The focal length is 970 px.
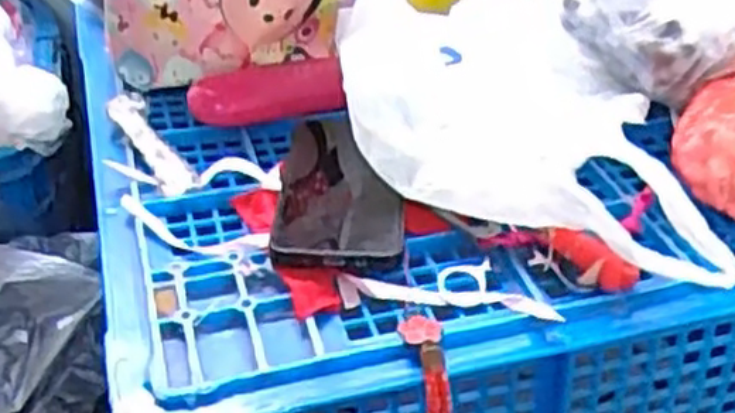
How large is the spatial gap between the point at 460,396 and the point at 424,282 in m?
0.070

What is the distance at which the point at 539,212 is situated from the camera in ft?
1.843

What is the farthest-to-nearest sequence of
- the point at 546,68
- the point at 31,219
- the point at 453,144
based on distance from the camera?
the point at 31,219
the point at 546,68
the point at 453,144

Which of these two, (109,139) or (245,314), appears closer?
(245,314)

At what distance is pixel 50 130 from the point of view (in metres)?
1.035

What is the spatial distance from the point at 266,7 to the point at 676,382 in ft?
1.259

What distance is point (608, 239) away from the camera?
1.787ft

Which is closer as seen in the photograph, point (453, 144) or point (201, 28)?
point (453, 144)

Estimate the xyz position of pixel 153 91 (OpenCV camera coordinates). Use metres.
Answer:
(-0.166, -0.089, 0.749)

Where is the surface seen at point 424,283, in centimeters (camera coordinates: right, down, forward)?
(3.3, 4.5, 57.3)

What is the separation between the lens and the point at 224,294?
560 mm

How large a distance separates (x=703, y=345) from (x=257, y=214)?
281 mm

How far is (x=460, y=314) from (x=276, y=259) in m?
0.115

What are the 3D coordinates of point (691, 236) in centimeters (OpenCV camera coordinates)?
(17.5, 1.7, 53.5)

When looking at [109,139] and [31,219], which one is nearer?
[109,139]

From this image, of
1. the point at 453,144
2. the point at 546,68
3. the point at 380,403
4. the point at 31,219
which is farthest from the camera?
the point at 31,219

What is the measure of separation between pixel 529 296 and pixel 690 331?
3.81 inches

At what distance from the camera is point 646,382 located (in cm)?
58.2

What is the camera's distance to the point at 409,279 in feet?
1.876

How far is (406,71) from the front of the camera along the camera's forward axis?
642 mm

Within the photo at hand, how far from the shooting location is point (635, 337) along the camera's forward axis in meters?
0.550

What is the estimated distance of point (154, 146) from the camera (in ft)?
2.228

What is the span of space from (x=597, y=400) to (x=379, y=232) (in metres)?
0.170
